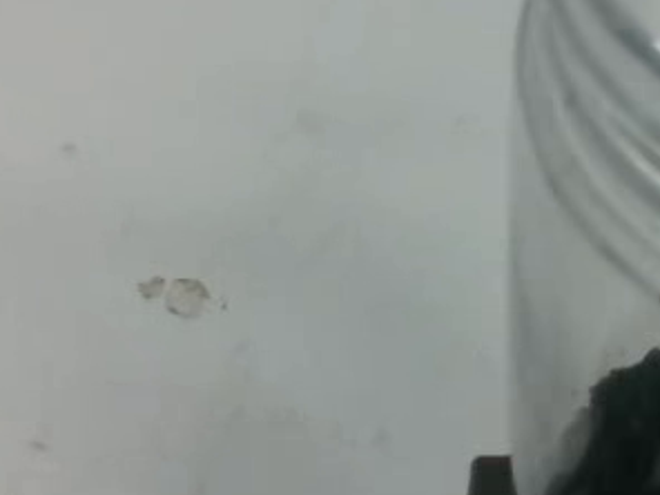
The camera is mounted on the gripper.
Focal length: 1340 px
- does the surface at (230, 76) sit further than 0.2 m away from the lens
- yep
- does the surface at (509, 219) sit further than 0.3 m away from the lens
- yep
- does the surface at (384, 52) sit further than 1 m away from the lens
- nope
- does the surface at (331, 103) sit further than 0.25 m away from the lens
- yep
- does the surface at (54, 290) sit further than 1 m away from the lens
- nope
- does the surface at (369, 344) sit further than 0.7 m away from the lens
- nope
